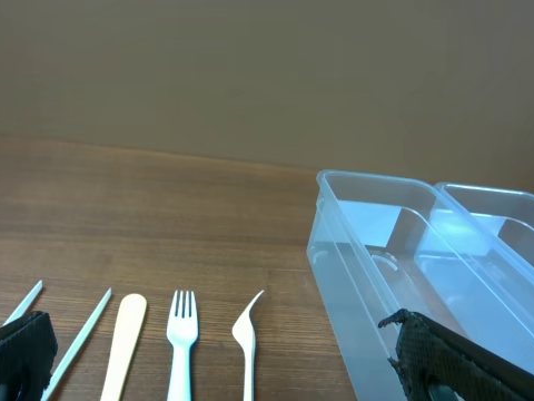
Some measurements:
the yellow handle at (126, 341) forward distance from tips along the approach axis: 13.6 cm
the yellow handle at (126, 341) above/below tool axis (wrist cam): 15.3 cm down
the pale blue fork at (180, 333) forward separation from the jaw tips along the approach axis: 14.9 cm
